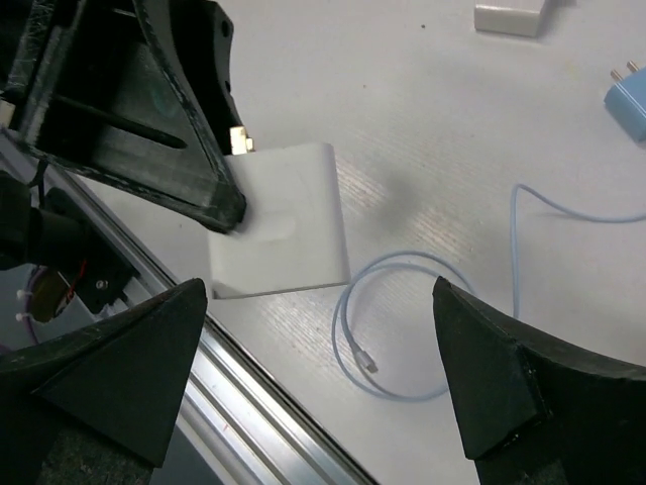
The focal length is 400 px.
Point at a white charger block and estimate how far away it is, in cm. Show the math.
Pixel: (288, 243)
Edge pixels: (263, 151), (282, 292)
Span in pixels = sqrt((282 - 263)**2 + (292 - 151)**2) = 142 px
Actual span ~ 5.4 cm
Depth = focal length * actual span / span in pixels = 400 * 5.4 / 142 = 15.2 cm
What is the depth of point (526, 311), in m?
0.305
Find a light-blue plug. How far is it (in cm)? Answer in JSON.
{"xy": [624, 100], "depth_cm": 29.4}
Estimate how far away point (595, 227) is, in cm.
30.1
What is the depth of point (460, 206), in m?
0.342
